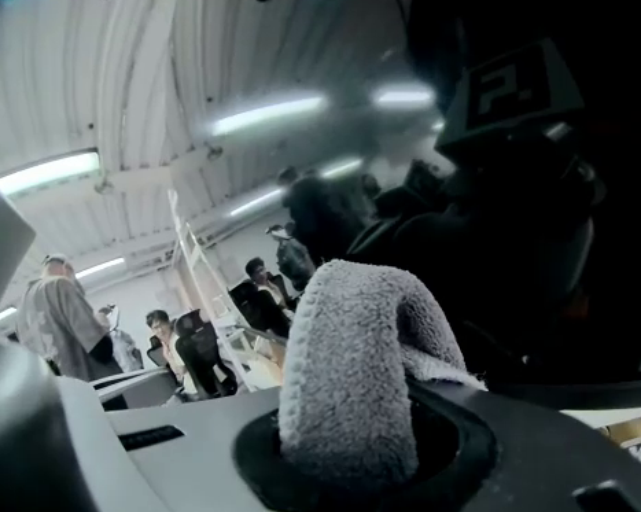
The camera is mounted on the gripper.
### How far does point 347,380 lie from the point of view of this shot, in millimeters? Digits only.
54

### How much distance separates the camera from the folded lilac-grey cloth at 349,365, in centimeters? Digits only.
5.6

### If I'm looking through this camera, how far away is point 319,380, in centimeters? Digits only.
5.5

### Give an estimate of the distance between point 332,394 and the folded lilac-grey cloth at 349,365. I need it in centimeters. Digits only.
1.0

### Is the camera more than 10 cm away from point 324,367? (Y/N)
N.

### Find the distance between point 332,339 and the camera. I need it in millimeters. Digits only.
60

